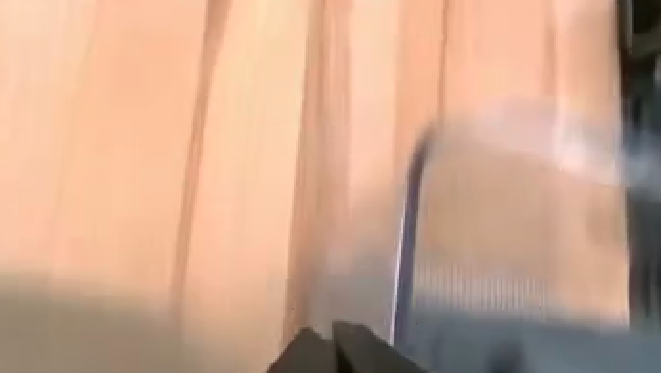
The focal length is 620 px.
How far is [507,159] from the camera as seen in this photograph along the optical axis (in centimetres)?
31.9

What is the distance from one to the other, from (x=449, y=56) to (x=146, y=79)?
0.501 ft

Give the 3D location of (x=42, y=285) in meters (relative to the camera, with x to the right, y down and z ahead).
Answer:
(-0.105, 0.036, 0.215)

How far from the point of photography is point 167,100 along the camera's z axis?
254 millimetres

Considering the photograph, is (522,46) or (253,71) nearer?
(253,71)

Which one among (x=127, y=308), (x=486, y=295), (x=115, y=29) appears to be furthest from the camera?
(x=486, y=295)

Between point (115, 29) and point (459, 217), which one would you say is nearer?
point (115, 29)

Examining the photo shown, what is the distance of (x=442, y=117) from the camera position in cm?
30.9

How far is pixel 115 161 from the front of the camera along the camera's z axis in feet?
0.782

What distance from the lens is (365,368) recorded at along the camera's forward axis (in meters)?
0.084

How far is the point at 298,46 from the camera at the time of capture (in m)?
0.286

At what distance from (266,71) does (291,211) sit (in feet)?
0.208

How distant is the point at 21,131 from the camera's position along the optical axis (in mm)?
226

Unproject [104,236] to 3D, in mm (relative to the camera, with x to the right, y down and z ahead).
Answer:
(-87, 19, 229)

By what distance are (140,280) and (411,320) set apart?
0.118 meters

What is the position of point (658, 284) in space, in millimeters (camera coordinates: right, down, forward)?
(172, 52, 340)

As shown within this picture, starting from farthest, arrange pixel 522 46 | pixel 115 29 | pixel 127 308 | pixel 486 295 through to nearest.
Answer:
pixel 522 46
pixel 486 295
pixel 115 29
pixel 127 308

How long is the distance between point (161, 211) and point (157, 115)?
4.0 centimetres

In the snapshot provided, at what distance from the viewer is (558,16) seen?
0.360 metres

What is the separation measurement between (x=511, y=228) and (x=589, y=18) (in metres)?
0.142

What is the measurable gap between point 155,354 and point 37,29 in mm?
136

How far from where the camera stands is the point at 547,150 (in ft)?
1.089
